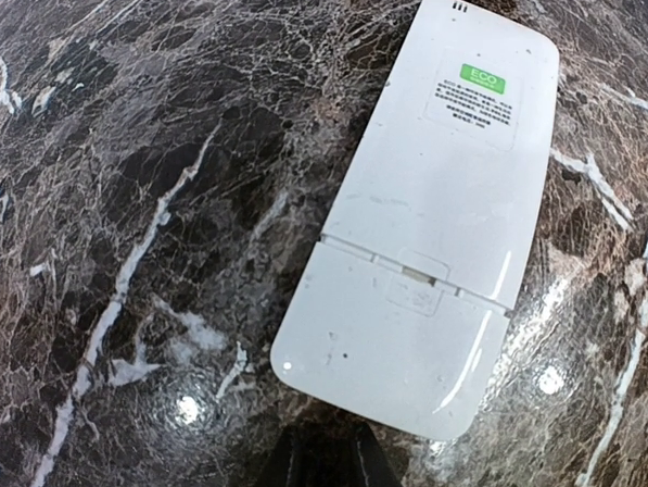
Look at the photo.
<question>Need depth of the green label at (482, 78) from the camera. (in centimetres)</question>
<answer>~10.1 cm.</answer>
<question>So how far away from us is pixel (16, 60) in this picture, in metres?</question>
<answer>~0.139 m.</answer>
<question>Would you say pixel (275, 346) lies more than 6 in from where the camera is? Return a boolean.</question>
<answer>False</answer>
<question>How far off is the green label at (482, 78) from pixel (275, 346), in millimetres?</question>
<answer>~98 mm.</answer>
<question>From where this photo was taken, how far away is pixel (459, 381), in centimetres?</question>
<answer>~8.2 cm.</answer>
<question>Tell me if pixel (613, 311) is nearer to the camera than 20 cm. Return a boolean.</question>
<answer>True</answer>
